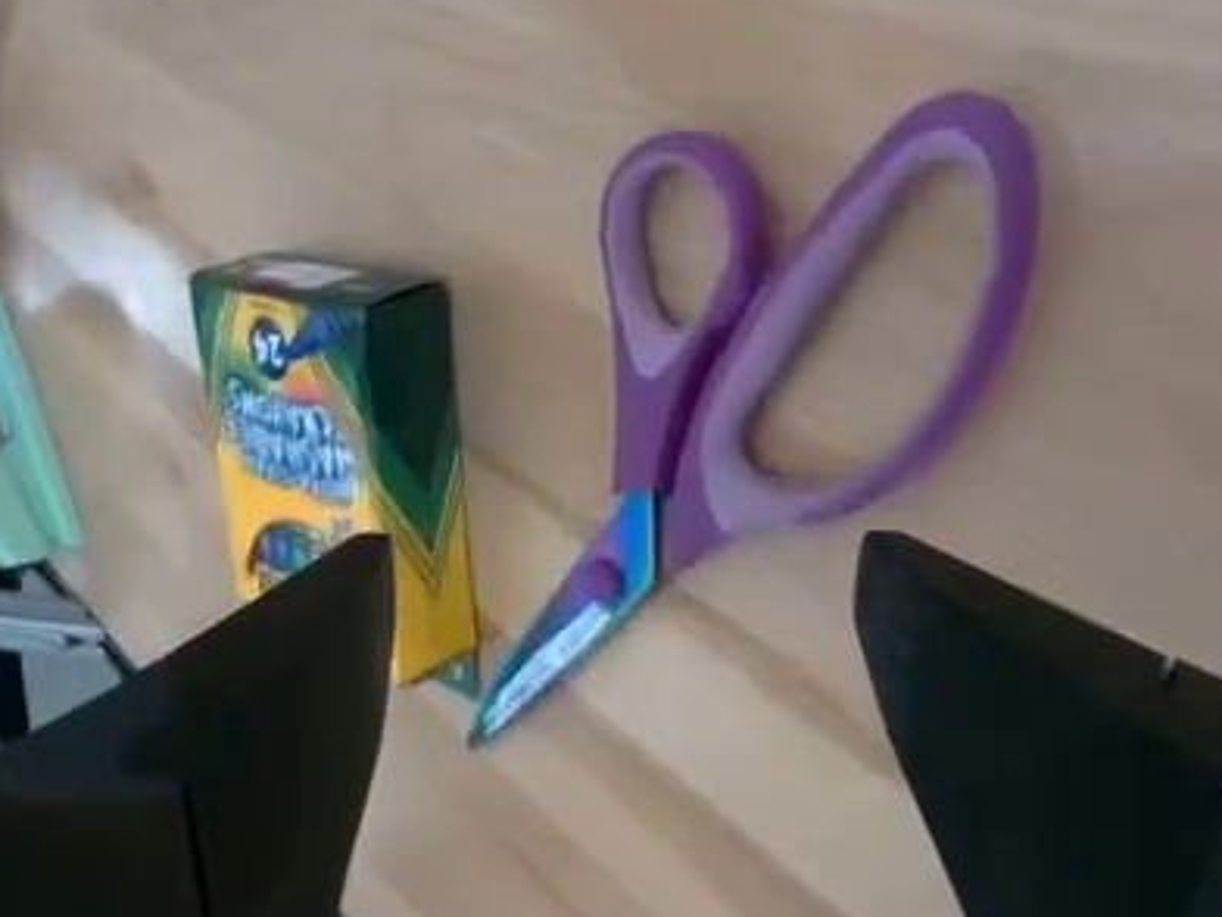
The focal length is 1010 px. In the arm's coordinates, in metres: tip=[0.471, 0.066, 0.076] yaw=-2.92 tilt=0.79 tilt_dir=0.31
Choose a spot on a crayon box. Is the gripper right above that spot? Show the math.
Crayon box: pixel (322, 335)
Spot straight below the gripper: (926, 386)
Error right in the image ≈ -0.127 m
Error up in the image ≈ -0.019 m (measured parallel to the ground, though from here the point appears above the landing spot)
Image right, in the arm's axes = (cos(yaw), sin(yaw)) = (cos(-2.92), sin(-2.92)) = (-0.976, -0.220)
Image up, in the arm's axes = (-sin(yaw), cos(yaw)) = (0.220, -0.976)
Move = error right × image right + error up × image up = -0.127 × (-0.976, -0.220) + (-0.019) × (0.220, -0.976) = (0.120, 0.046) m
New position = tip + move = (0.471, 0.066) + (0.120, 0.046) = (0.591, 0.112) m
Distance to move = √(0.120² + 0.046²) = 0.129 m
Lined up (within 0.02 m)? 0.129 ≥ 0.02, so no
